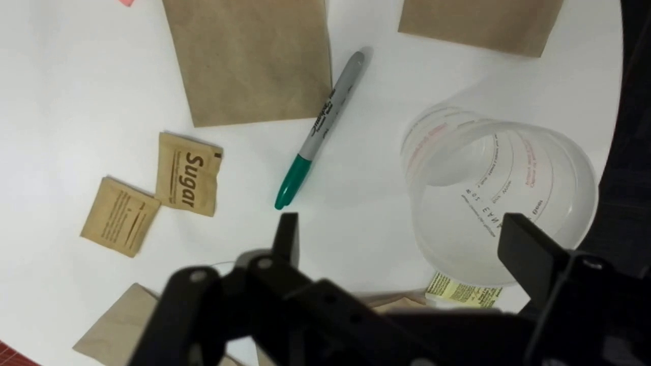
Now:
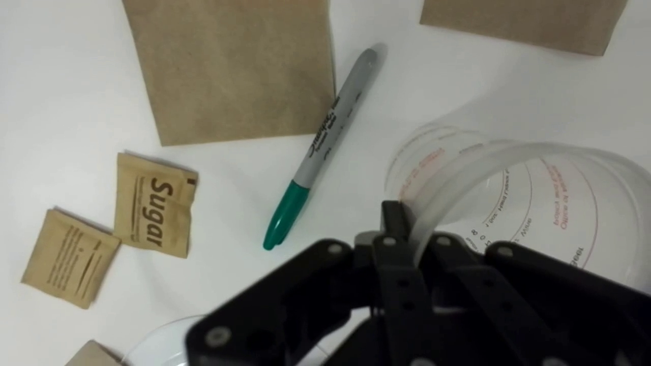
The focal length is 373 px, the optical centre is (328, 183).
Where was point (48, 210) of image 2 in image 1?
[102, 178]
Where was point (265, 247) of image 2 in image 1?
[276, 207]
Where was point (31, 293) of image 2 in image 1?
[88, 245]
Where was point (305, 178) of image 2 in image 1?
[308, 152]
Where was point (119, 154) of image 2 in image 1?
[160, 134]
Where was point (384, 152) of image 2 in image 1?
[370, 132]
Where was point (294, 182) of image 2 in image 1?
[299, 155]
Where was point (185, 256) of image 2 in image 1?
[212, 215]
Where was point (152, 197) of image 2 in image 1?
[187, 167]
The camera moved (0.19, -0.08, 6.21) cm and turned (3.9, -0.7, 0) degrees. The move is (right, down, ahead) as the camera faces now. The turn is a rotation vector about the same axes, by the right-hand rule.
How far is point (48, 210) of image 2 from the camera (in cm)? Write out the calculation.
Same point in image 1: (102, 178)
Lens distortion: small
With the camera's turn undone = (102, 178) rotated by (-3.9, 0.7, 0) degrees = (108, 203)
Shift in x = 108 - 48 = 60 px
Pixels from centre = 108 - 328 = -220 px
Depth = (focal length × move right - pixels from centre × move ahead) / shift = (373 × 0.19 - (-220) × 6.21) / 60 = (70.87 - (-1366.2)) / 60 = 1437.07 / 60 = 24.0 cm
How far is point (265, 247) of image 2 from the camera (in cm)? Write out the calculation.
Same point in image 1: (276, 207)
Lens distortion: small
With the camera's turn undone = (276, 207) rotated by (-3.9, 0.7, 0) degrees = (280, 233)
Shift in x = 280 - 265 = 15 px
Pixels from centre = 280 - 328 = -48 px
Depth = (focal length × move right - pixels from centre × move ahead) / shift = (373 × 0.19 - (-48) × 6.21) / 15 = (70.87 - (-298.08)) / 15 = 368.95 / 15 = 24.6 cm
